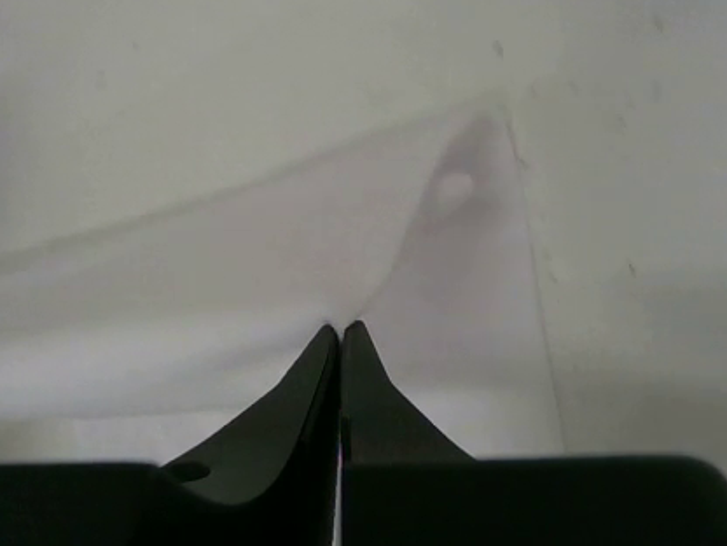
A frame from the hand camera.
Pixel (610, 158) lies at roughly 20.4 cm from the camera.
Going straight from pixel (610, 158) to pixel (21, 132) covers 42.5 cm.
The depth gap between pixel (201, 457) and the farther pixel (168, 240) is 27.9 cm.
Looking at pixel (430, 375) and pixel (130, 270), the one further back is pixel (130, 270).
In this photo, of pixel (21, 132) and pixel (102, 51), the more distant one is pixel (21, 132).
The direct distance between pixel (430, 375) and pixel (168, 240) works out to 17.4 cm.
